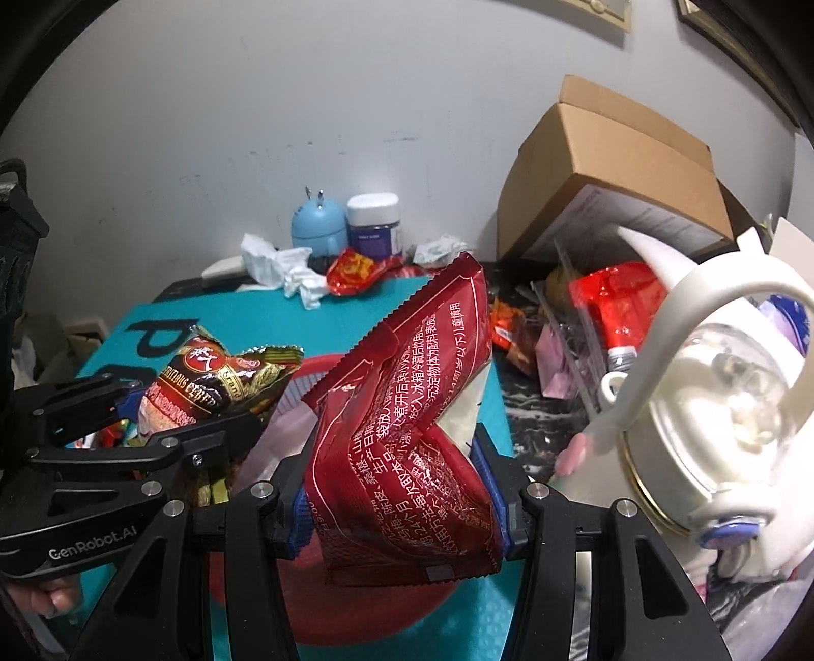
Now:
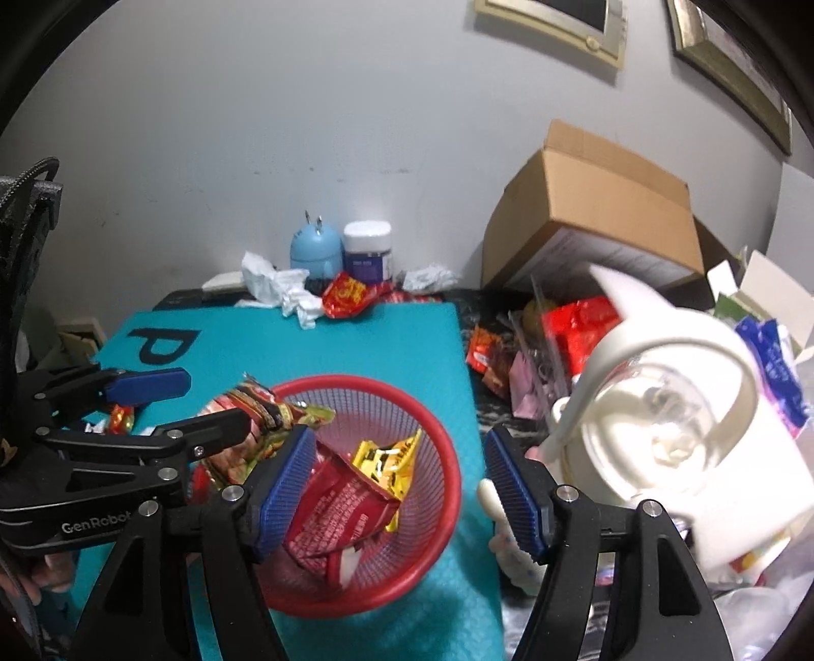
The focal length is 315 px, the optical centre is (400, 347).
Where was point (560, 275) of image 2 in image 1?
[584, 240]
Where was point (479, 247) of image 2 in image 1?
[493, 217]
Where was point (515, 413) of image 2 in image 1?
[545, 393]
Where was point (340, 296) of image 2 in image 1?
[346, 273]
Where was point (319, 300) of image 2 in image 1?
[324, 278]
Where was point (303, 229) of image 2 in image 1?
[304, 205]
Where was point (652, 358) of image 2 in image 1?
[716, 319]
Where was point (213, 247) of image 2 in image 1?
[212, 233]
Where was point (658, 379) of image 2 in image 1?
[719, 345]
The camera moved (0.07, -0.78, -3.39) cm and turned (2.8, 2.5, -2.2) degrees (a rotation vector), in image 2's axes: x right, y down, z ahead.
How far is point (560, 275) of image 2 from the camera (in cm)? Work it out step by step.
Match in image 1: (584, 240)
Lens distortion: too large to triangulate
Depth by eye ≈ 33.5 cm
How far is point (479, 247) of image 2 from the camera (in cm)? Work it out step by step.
Match in image 1: (493, 217)
Lens distortion: too large to triangulate
Depth by eye ≈ 47.3 cm
